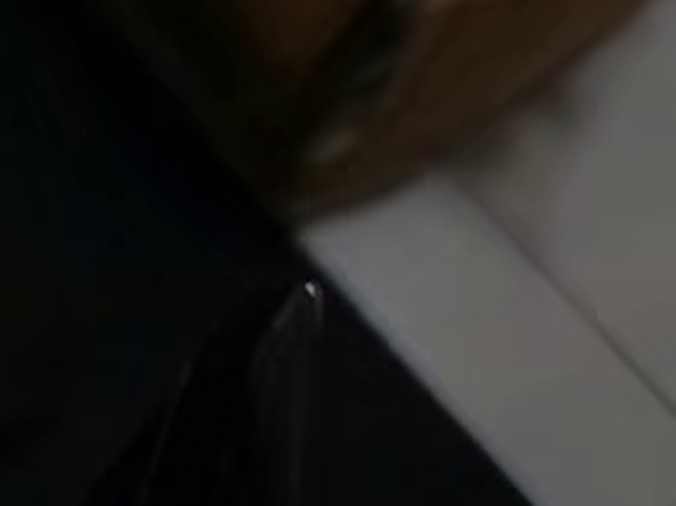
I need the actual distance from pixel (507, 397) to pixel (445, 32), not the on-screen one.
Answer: They're about 321 mm apart.
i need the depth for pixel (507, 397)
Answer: Estimated at 681 mm.
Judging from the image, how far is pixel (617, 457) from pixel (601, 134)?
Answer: Straight line: 223 mm.
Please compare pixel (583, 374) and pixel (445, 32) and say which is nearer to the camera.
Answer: Pixel (445, 32) is closest.
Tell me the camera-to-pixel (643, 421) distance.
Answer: 691 mm.
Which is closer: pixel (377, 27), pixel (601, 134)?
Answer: I'd say pixel (377, 27).
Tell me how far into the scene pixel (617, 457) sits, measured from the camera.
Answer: It's 682 mm away.
